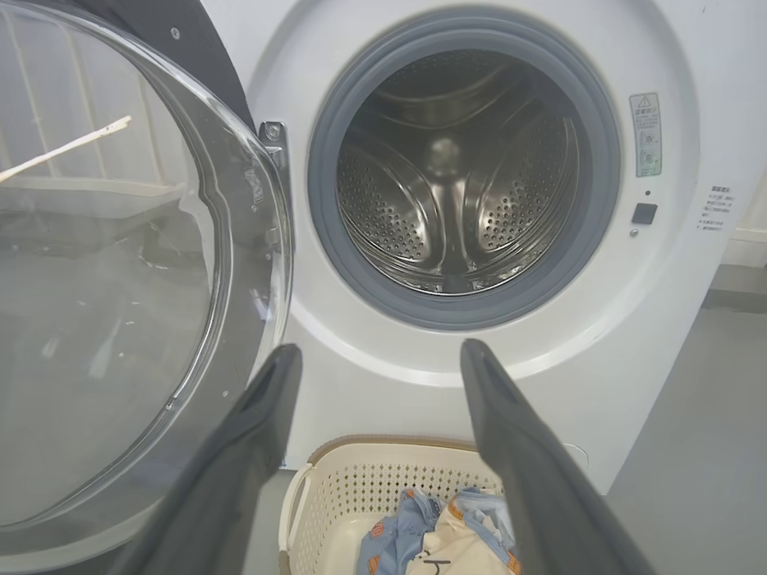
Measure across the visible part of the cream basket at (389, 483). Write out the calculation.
Real size: about 25.0 cm
Endpoints: (278, 552), (459, 440)
Size in pixels = sqrt((459 - 278)^2 + (552 - 440)^2) = 213 px
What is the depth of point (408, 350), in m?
0.52
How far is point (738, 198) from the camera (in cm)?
39.6
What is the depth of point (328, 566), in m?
0.50
